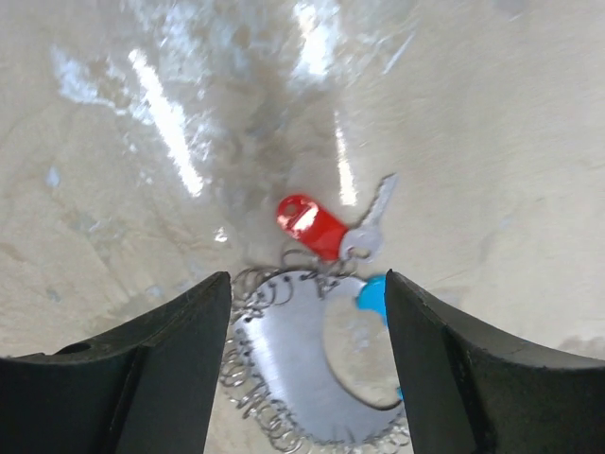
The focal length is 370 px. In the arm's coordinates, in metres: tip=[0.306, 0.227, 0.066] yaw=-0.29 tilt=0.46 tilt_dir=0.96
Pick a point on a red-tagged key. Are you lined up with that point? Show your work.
Red-tagged key: at (303, 218)
Going straight down, the gripper lands at: (292, 224)
Gap right in the picture ~ 0.006 m
Gap up in the picture ~ 0.004 m
Picture right, in the arm's axes = (cos(yaw), sin(yaw)) = (cos(-0.29), sin(-0.29)) = (0.958, -0.286)
Picture up, in the arm's axes = (-sin(yaw), cos(yaw)) = (0.286, 0.958)
Move = gap right * picture right + gap up * picture up = 0.006 * (0.958, -0.286) + 0.004 * (0.286, 0.958) = (0.007, 0.002) m
New position = tip + move = (0.306, 0.227) + (0.007, 0.002) = (0.313, 0.229) m
Length of the move = sqrt(0.007**2 + 0.002**2) = 0.007 m
Lined up (within 0.02 m)? 0.007 < 0.02, so yes
